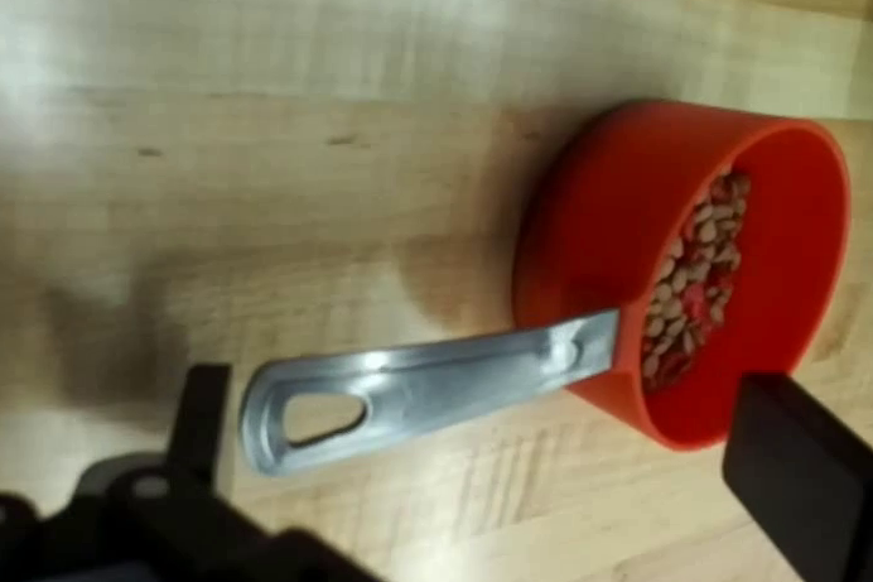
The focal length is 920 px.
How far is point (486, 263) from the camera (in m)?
0.193
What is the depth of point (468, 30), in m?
0.171
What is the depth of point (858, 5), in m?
0.243
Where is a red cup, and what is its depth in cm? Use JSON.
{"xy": [646, 159], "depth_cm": 17.6}
